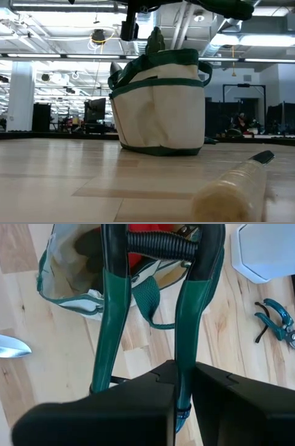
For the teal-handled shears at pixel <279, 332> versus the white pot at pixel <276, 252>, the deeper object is the teal-handled shears.
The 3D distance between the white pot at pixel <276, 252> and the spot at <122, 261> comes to 315 millimeters.
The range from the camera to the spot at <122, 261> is 79 millimeters.
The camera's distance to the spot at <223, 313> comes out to 380 millimeters.
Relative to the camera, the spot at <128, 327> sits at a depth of 336 millimeters.
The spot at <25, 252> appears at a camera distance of 300 millimeters.
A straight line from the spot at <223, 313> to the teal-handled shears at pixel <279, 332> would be 135 millimeters long.
